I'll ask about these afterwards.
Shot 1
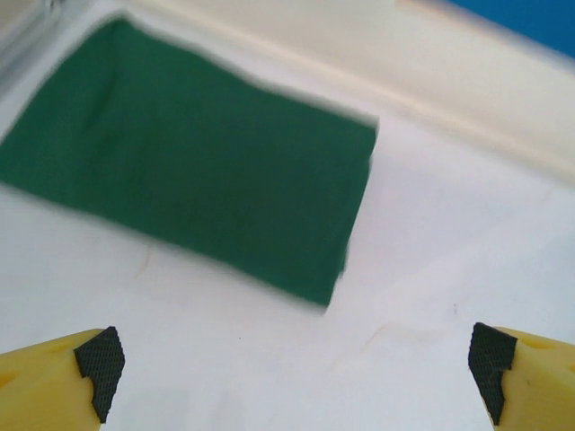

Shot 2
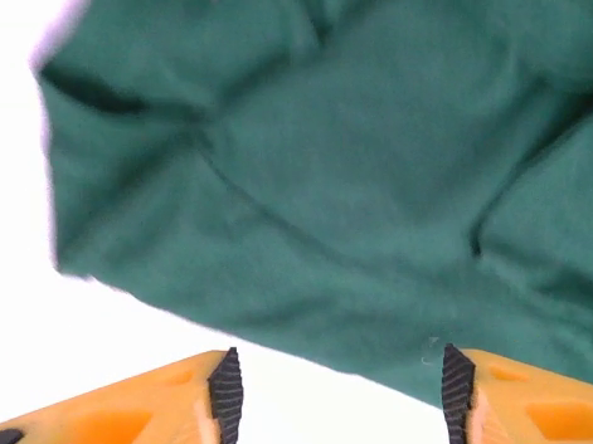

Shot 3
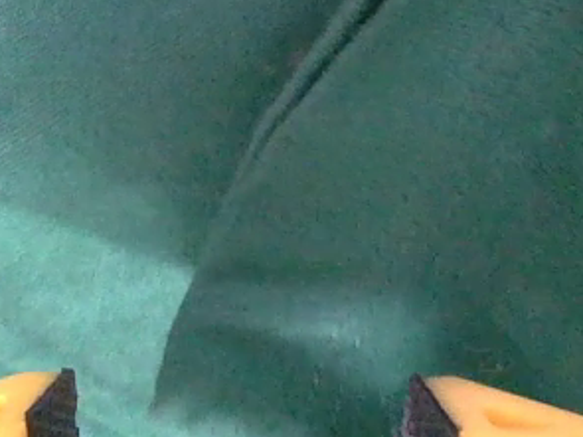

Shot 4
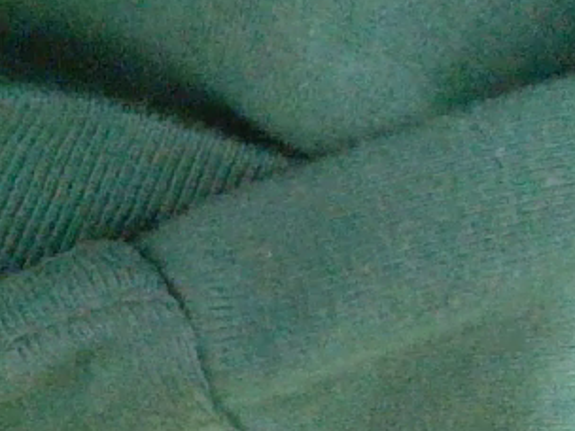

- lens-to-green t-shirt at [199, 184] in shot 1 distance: 33cm
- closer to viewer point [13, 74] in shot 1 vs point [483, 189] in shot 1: point [13, 74] in shot 1
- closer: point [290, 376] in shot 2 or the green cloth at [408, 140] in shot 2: the green cloth at [408, 140] in shot 2
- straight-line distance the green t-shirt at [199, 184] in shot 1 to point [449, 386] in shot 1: 30cm
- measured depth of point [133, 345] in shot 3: 12cm
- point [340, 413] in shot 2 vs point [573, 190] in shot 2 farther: point [340, 413] in shot 2
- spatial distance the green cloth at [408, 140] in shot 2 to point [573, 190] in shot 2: 8cm
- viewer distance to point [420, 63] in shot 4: 7cm
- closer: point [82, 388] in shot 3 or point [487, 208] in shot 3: point [487, 208] in shot 3
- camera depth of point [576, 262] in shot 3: 10cm
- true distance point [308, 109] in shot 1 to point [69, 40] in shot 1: 28cm
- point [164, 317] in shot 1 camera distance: 28cm
